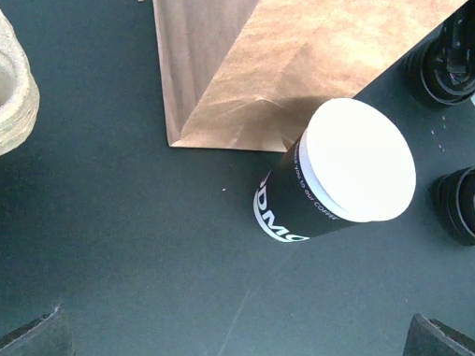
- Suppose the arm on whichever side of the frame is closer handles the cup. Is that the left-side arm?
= no
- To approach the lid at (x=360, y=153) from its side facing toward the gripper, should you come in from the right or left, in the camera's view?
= left
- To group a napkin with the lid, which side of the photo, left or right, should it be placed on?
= right
